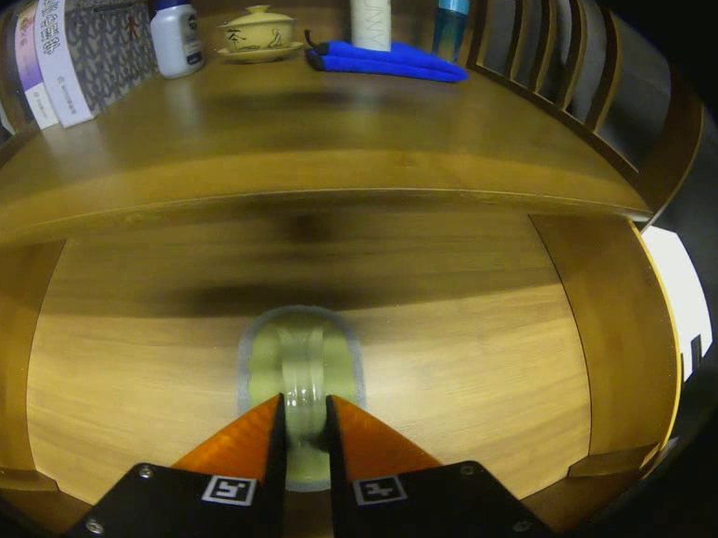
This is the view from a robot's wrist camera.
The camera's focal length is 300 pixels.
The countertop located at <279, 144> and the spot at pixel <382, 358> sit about 15.5 centimeters from each other.
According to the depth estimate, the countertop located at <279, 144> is 12.8 centimeters from the camera.
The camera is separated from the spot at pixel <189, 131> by 13.1 centimeters.
